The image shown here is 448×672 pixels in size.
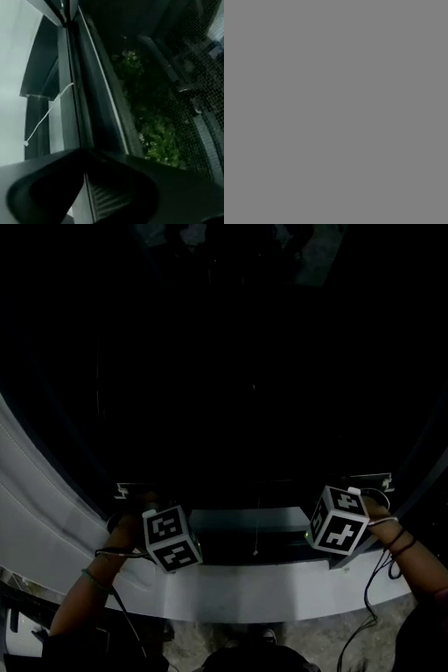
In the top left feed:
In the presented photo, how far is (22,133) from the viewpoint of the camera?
0.637m

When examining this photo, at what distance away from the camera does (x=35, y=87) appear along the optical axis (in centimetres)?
65.1

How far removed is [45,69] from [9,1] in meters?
0.365

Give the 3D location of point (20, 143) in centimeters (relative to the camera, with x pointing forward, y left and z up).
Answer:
(61.2, 53.9, -21.8)

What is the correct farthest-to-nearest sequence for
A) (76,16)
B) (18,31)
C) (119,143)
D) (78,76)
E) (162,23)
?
(162,23), (18,31), (76,16), (78,76), (119,143)

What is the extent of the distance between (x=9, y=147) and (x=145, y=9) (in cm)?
96.6

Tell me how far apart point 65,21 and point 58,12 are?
23mm

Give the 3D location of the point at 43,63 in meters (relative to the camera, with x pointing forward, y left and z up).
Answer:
(0.505, 0.333, 0.233)

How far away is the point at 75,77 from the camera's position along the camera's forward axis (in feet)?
0.474

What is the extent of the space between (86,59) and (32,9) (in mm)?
402

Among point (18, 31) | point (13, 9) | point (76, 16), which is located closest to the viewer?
point (76, 16)

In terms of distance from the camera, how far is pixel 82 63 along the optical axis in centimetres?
15.0

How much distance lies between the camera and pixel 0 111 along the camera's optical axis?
0.580 m

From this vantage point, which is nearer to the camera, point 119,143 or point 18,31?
point 119,143

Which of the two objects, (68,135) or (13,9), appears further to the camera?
(13,9)

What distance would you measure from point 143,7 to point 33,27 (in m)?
0.433

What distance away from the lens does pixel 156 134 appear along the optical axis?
0.392 m

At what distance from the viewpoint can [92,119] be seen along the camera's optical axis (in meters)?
0.137

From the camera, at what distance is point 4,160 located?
52.5cm

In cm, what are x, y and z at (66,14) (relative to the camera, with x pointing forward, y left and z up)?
(17.3, 7.9, 18.3)

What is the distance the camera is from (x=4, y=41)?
1.095ft

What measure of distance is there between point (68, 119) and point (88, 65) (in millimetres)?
73
